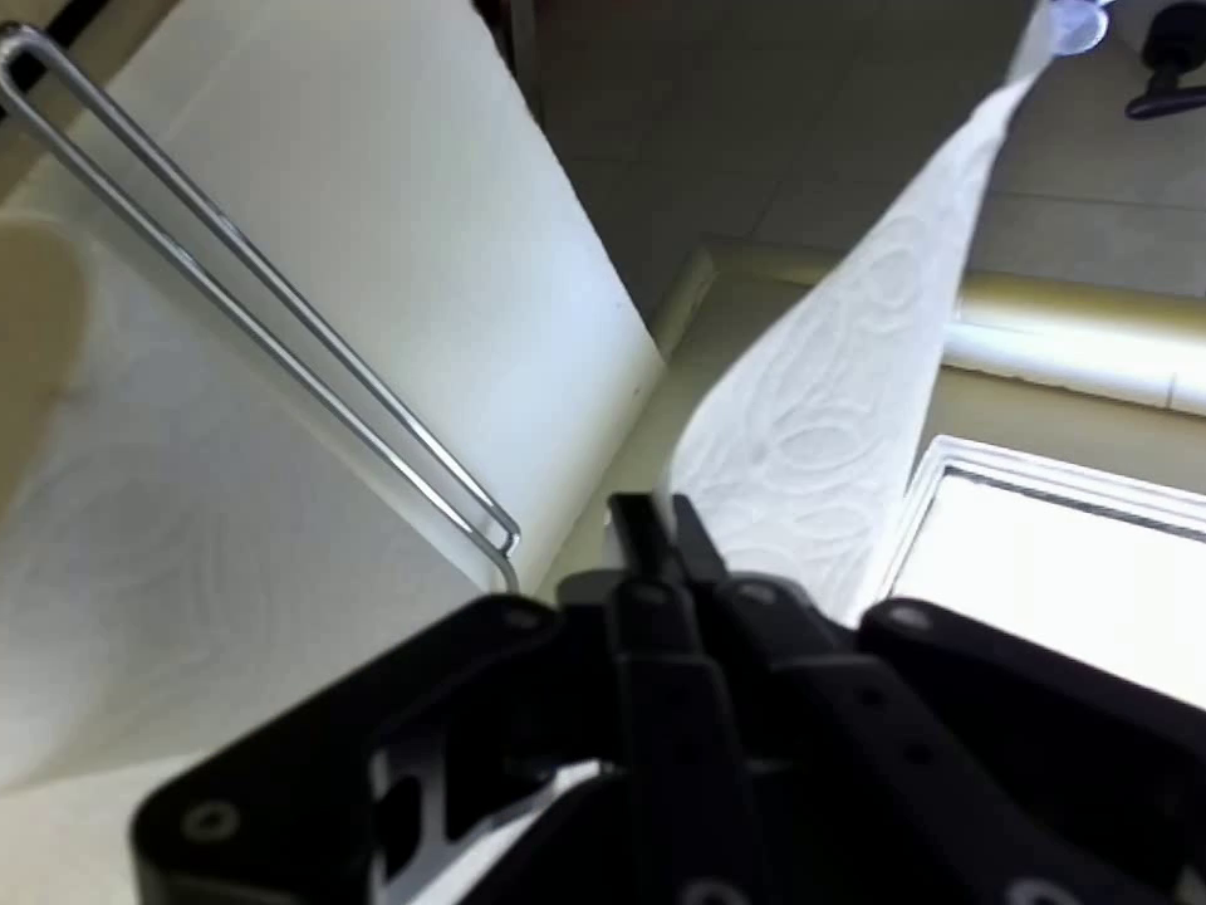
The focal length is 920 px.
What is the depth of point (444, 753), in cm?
10.7
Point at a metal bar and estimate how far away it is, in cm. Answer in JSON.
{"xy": [15, 39], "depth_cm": 21.8}
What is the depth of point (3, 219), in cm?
16.2
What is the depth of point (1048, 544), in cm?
46.6
